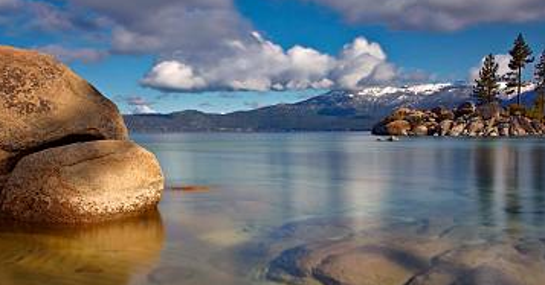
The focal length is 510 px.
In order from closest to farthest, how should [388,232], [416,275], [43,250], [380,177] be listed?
[416,275] < [43,250] < [388,232] < [380,177]

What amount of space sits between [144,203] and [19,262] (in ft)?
14.0

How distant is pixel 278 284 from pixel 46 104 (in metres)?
8.96

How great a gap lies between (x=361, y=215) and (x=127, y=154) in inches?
250

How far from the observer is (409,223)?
41.5ft

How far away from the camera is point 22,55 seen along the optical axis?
14.0m

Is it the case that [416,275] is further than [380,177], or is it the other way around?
[380,177]

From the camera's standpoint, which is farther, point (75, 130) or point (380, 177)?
point (380, 177)

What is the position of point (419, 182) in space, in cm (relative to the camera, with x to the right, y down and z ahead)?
(654, 174, 2304)

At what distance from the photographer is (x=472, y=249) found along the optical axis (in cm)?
961

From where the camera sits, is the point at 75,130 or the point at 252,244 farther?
the point at 75,130

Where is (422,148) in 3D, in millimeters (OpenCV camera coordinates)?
(16331, 603, 56097)

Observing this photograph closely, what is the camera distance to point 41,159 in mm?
12105

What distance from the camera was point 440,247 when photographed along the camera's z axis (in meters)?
9.71

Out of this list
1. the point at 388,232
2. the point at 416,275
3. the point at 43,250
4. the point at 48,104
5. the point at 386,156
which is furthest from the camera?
the point at 386,156

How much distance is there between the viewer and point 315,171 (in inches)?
1159

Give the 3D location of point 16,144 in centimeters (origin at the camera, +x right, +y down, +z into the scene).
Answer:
(-656, 3, 1287)

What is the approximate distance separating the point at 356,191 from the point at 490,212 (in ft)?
19.5

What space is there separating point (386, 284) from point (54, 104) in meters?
10.2

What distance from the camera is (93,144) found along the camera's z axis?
41.0 feet

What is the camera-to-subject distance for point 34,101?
13290mm

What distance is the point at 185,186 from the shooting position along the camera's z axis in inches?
832

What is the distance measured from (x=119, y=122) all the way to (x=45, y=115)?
2152 mm
